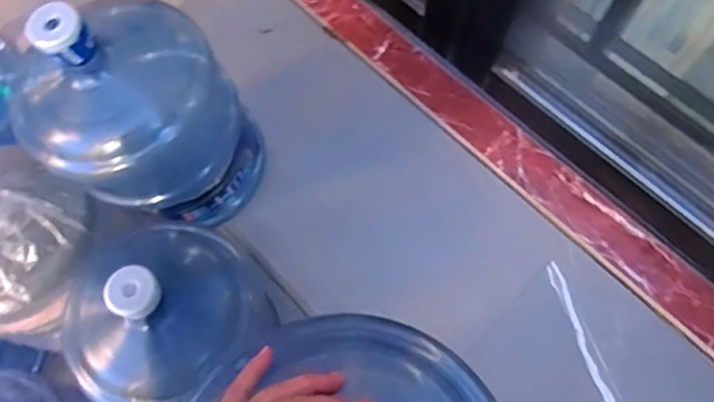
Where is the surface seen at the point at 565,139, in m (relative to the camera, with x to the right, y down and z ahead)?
(0.387, -0.115, 1.135)

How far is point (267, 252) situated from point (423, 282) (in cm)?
28.2

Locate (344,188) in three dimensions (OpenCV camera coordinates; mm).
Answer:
(-23, -25, 1162)

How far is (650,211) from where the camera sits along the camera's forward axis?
107.9 centimetres

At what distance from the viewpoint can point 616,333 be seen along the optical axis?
3.401 ft

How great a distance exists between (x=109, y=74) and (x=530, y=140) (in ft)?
2.465

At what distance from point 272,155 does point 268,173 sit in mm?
41

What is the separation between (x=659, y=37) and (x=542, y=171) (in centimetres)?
30.0

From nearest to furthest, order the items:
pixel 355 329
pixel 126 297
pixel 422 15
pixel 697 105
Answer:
pixel 355 329, pixel 126 297, pixel 697 105, pixel 422 15

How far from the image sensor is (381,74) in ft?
3.976

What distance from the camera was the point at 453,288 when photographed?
1.088 m

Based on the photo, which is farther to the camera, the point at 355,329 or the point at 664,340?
the point at 664,340

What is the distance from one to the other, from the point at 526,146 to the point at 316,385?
0.827 metres

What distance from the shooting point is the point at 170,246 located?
89.1 cm

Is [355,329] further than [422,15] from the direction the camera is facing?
No

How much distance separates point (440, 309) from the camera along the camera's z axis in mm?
1086

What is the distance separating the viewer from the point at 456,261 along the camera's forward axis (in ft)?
3.594

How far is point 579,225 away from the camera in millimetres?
1091

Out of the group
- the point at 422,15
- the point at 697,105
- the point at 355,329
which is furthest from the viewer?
the point at 422,15

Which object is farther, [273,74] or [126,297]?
[273,74]

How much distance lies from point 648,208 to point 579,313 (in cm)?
22.6

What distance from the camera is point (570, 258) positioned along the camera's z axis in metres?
1.068

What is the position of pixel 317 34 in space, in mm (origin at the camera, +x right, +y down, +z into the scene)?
(-80, -341, 1238)
